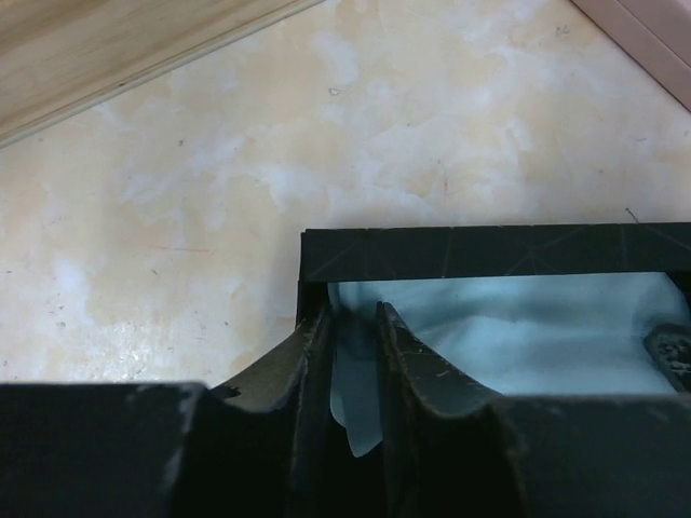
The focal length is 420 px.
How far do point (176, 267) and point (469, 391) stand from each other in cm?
12.2

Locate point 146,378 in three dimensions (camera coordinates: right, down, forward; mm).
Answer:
(-74, 43, 152)

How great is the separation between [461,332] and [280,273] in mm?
70

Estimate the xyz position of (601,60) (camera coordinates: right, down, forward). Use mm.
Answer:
(105, -84, 175)

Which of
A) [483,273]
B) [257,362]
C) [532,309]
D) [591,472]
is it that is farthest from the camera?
[532,309]

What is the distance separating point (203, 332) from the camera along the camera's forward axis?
0.155 metres

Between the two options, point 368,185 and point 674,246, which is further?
point 368,185

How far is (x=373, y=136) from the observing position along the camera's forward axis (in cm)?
16.7

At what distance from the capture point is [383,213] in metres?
0.163

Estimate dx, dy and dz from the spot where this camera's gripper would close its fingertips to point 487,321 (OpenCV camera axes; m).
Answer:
(0.048, 0.003, 0.000)

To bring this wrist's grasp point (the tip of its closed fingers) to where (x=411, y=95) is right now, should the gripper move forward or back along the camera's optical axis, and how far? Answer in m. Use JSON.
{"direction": "forward", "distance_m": 0.021}

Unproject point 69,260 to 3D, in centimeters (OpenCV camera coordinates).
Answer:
(-10.6, 0.0, 15.7)

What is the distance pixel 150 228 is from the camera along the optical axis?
6.29 inches

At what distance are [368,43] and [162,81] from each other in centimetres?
8.5

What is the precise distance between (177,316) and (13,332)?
60mm

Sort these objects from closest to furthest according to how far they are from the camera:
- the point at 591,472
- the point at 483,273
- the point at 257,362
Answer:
the point at 591,472, the point at 257,362, the point at 483,273

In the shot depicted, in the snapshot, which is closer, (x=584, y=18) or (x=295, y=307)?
(x=295, y=307)

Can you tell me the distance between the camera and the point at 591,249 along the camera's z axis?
0.127 meters

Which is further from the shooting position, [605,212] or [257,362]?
[605,212]

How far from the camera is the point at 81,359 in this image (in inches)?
5.99

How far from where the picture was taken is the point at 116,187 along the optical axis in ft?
0.530

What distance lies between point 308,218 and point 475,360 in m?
0.081

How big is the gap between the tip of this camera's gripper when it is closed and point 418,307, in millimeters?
23

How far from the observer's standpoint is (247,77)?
169 mm

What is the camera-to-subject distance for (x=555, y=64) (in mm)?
174

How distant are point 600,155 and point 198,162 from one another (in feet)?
0.528

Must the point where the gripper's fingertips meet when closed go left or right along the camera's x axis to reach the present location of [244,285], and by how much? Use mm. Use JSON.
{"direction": "left", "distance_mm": 41}
